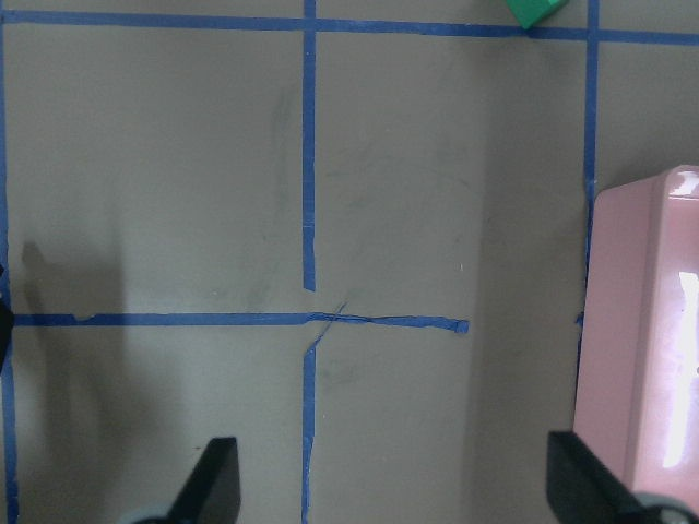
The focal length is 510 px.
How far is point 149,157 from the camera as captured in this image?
0.404 metres

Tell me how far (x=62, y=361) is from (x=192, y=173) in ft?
0.612

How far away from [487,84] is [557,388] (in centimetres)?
26.6

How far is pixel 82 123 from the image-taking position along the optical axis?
398mm

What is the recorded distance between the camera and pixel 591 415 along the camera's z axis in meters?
0.411

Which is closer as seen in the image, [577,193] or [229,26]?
[229,26]

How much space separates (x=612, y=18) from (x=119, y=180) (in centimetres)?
42.6

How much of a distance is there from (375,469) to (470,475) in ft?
0.274

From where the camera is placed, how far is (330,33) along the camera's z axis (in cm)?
40.7

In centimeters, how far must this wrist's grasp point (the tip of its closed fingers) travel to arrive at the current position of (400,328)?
26.9

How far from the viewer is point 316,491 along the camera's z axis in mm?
433

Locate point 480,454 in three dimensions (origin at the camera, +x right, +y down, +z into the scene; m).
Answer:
(0.112, 0.166, 0.440)

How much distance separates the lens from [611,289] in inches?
15.42

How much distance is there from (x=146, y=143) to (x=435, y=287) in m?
0.261

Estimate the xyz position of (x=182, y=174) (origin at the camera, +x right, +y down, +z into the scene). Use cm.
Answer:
(-13.5, -7.2, 40.6)

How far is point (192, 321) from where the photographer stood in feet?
1.362

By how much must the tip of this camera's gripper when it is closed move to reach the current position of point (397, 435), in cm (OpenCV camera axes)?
(2.7, 8.9, 27.3)

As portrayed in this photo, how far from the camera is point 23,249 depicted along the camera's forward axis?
1.320 ft

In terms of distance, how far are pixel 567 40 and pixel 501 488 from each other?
1.267ft

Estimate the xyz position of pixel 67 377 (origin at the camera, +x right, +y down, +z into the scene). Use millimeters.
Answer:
(-231, 92, 412)

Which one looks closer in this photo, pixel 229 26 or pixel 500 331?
pixel 229 26

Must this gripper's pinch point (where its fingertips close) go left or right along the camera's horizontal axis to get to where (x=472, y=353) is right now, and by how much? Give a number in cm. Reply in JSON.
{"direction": "right", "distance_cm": 9.1}

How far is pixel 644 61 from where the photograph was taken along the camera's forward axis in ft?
1.398

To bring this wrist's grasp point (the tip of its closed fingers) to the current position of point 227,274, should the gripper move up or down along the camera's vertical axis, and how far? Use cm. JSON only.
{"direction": "up", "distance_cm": 4.9}

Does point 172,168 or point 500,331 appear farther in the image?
point 500,331
